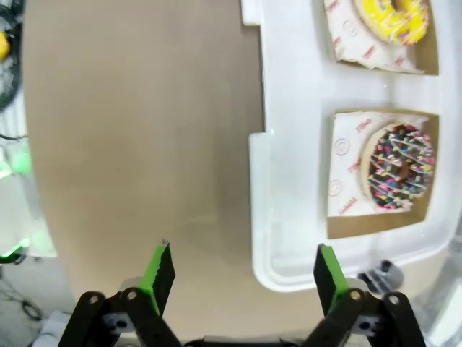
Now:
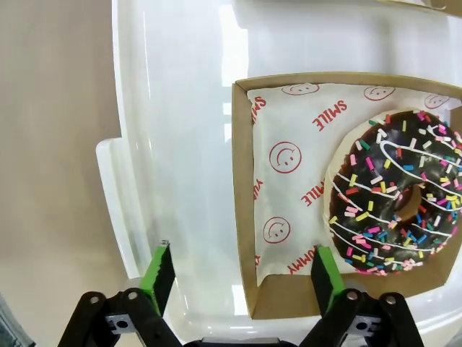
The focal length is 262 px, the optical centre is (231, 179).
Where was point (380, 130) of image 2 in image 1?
[390, 134]
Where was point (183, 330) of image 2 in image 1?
[270, 266]
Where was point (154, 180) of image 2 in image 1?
[274, 158]
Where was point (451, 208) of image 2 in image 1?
[423, 172]
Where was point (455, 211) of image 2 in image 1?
[425, 174]
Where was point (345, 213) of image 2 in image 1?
[376, 173]
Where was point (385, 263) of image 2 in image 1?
[394, 200]
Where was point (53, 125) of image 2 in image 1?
[188, 120]
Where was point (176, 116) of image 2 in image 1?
[290, 122]
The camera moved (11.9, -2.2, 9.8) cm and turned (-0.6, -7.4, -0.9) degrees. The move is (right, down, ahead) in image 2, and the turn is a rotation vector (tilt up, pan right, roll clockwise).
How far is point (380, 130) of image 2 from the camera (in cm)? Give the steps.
Match in image 1: (390, 134)
Lens distortion: too large to triangulate
Depth by eye: about 10.6 cm
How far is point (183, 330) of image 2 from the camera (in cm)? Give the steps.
Match in image 1: (270, 266)
Lens distortion: too large to triangulate
Depth by eye: about 18.0 cm
